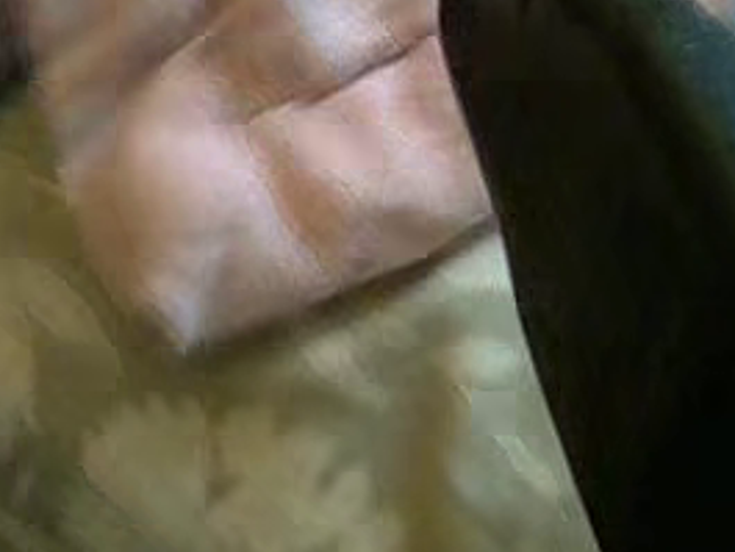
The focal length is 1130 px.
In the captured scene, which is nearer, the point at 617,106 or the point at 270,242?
the point at 617,106

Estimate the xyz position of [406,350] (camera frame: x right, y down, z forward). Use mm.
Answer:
(8, 17, 273)

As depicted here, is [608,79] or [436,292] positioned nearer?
[608,79]

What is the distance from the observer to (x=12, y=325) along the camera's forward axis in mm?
287

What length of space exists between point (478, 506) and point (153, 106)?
0.118 m

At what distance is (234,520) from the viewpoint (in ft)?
0.915

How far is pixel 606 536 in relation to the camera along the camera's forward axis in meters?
0.080

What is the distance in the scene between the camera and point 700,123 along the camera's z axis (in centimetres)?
6.6

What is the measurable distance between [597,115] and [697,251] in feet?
0.043

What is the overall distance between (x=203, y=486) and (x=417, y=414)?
55 millimetres

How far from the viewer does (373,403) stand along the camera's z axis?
27.2 cm

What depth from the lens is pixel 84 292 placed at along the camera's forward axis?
281mm

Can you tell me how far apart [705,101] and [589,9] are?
0.013m

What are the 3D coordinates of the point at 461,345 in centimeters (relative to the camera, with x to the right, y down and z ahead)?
(2.1, 1.6, 27.3)

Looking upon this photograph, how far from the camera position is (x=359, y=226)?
26.4 cm

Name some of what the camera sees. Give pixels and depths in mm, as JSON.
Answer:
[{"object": "pale patterned sheet", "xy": [234, 486], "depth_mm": 278}]

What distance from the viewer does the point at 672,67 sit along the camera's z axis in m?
0.070
